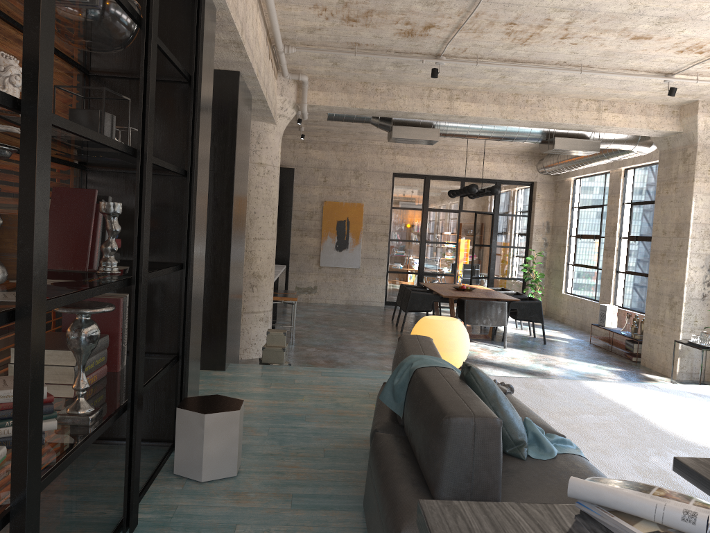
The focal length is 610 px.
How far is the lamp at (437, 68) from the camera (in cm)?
663.4
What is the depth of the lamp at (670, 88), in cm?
678.6
